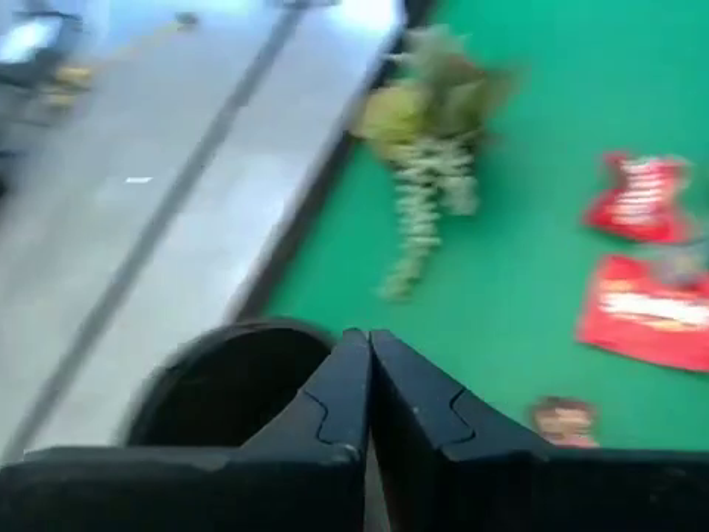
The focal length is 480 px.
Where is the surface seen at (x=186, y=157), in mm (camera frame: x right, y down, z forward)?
(-706, -456, 1968)

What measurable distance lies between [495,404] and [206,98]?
2098mm

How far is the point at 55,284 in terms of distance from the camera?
190.2cm

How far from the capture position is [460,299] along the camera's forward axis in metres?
0.39

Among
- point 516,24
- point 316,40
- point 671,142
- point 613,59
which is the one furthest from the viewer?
point 316,40

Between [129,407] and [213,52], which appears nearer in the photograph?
[129,407]

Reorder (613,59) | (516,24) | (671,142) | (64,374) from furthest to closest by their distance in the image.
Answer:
(64,374)
(516,24)
(613,59)
(671,142)

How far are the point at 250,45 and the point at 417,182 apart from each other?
2070 mm

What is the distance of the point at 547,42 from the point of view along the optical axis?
478 mm

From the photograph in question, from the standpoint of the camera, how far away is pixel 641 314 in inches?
13.36

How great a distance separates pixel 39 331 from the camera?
1.81 m

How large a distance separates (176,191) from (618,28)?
1732mm

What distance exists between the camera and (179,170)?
194.3 centimetres

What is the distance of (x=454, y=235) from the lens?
16.47 inches

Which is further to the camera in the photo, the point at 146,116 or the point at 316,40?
the point at 146,116

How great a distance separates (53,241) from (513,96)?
2168 millimetres

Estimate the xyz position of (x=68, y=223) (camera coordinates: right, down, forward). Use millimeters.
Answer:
(-1284, -189, 2057)

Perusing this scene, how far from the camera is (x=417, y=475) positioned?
0.252ft

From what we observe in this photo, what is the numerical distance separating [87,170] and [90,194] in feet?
0.55

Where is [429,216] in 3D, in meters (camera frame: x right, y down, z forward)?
(0.062, -0.042, 0.413)

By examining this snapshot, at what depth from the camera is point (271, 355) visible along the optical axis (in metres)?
0.31

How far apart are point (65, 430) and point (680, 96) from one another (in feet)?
5.97

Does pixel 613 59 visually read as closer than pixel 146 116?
Yes
